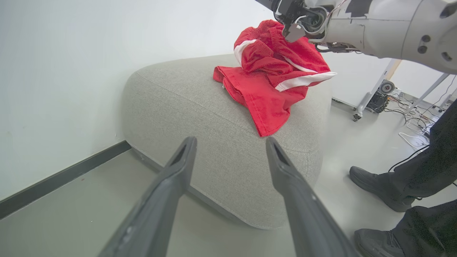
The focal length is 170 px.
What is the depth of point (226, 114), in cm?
39.2
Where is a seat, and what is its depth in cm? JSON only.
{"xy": [186, 103], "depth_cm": 41.3}
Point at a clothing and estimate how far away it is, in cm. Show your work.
Position in the image: (271, 78)
Opposite edges: (236, 39), (297, 101)
Size in pixels = sqrt((297 - 236)^2 + (101 - 39)^2) = 87 px
Physical size: about 21.7 cm
Depth = focal length * physical size / size in pixels = 170 * 21.7 / 87 = 42.4 cm
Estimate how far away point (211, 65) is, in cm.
57.3
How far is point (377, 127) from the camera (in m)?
1.48
